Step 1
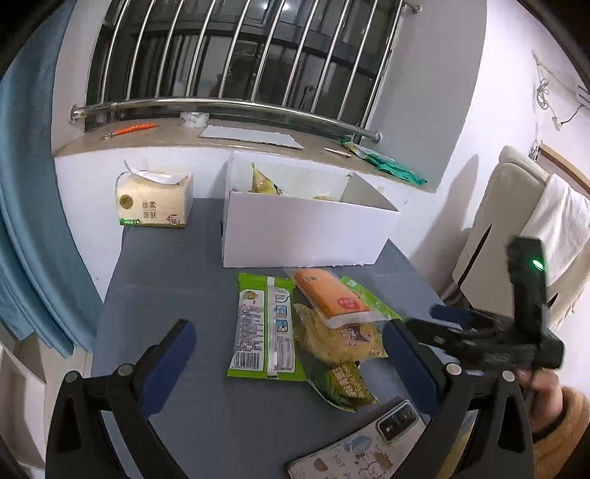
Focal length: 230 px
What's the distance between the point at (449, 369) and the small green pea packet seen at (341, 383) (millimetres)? About 153 millimeters
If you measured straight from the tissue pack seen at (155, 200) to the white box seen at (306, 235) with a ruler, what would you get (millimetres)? About 251 millimeters
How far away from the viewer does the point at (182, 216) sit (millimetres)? About 348 millimeters
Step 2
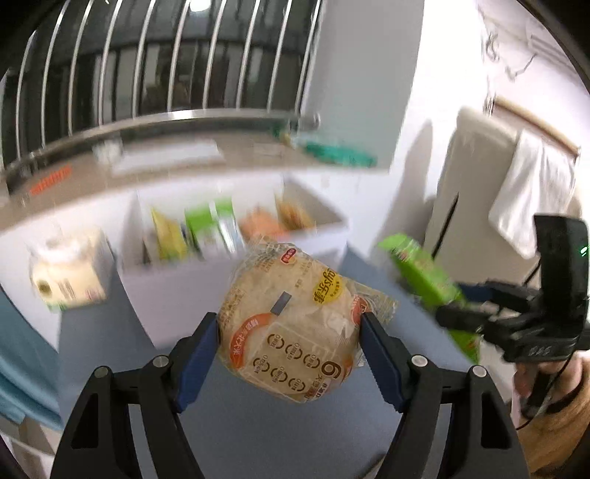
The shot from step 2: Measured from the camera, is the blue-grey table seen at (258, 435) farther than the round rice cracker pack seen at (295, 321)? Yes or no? Yes
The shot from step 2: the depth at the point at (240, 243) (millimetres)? About 306 millimeters
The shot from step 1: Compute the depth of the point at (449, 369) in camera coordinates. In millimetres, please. About 61 millimeters
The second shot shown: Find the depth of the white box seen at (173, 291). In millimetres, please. About 197 millimeters
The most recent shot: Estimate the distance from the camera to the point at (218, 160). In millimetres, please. About 451 millimeters
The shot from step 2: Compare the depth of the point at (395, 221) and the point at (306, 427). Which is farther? The point at (395, 221)
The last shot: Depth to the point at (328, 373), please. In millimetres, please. About 102 millimeters
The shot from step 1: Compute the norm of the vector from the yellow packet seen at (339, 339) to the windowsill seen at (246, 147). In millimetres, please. About 427 millimeters
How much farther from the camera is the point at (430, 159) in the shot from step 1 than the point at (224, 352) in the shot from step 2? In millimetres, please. 565 millimeters
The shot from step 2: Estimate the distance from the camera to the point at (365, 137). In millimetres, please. About 686 millimeters
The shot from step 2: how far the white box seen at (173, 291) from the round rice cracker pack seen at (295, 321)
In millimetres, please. About 144 millimeters
